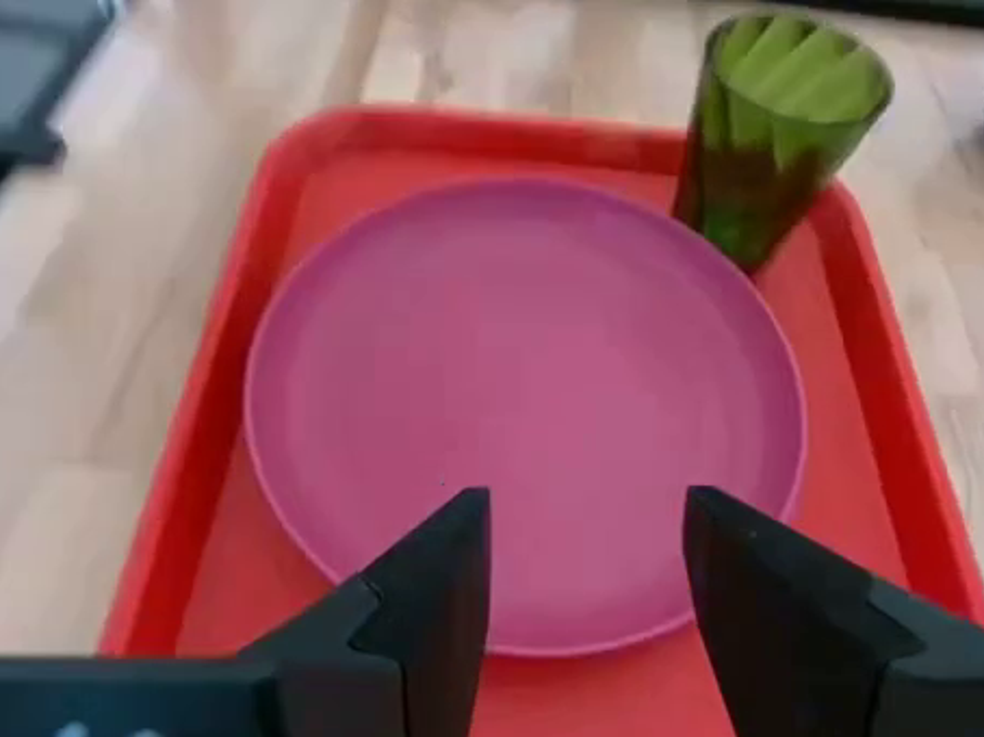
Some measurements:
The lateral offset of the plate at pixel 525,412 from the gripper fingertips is 7 millimetres left.
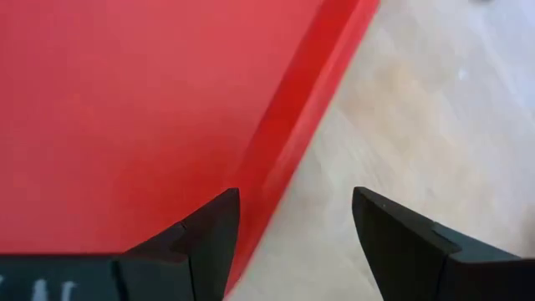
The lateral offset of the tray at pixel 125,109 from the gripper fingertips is 77 millimetres left.
